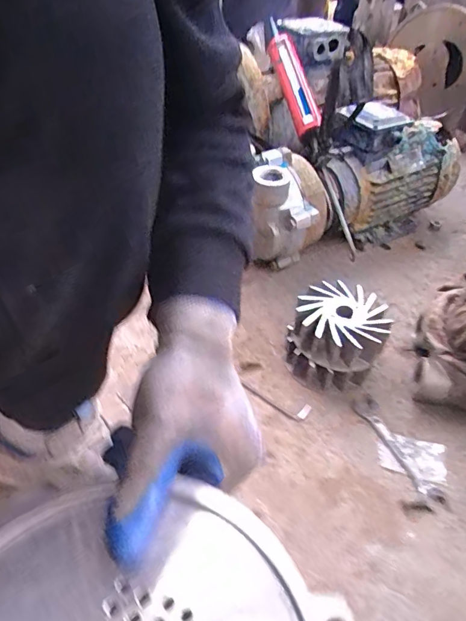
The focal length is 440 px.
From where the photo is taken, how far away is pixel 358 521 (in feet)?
1.739

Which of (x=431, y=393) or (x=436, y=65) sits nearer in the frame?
(x=431, y=393)

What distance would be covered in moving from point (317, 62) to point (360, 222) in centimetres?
34.3

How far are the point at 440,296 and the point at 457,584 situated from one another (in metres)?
0.390

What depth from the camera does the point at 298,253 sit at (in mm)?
830

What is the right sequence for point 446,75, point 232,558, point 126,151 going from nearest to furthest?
1. point 232,558
2. point 126,151
3. point 446,75

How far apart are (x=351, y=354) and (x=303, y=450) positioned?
0.146m

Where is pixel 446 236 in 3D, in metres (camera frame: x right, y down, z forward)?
(0.456, -0.157, 0.930)

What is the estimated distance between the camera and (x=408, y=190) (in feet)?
2.746

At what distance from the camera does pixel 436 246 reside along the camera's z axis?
912 millimetres

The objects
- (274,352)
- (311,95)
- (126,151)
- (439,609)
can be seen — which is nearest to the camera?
(126,151)

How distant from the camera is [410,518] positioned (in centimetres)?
53.3

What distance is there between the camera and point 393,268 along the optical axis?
2.884ft

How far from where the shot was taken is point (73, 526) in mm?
234

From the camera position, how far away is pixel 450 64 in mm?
1135

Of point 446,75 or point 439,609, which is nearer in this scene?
point 439,609

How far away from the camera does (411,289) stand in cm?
83.5

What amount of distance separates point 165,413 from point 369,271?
69.5cm

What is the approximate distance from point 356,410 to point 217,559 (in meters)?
0.451

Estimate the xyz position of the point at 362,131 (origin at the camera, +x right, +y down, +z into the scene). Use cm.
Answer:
(23.2, -32.0, 77.9)

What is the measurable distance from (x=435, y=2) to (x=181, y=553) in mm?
1583

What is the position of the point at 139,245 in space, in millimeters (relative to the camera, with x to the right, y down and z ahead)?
(-65, -45, 306)
